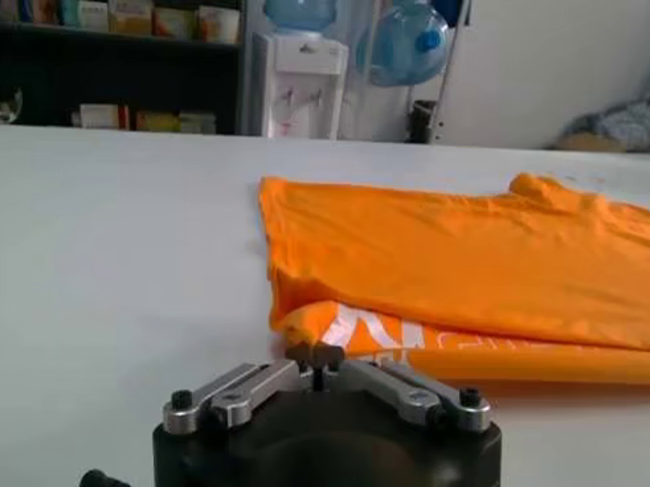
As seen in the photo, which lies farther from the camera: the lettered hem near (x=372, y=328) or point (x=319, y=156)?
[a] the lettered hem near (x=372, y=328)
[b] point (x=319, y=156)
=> [b]
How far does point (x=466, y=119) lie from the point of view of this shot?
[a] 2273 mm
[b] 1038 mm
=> [a]
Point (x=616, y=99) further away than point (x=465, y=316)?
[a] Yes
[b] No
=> [a]
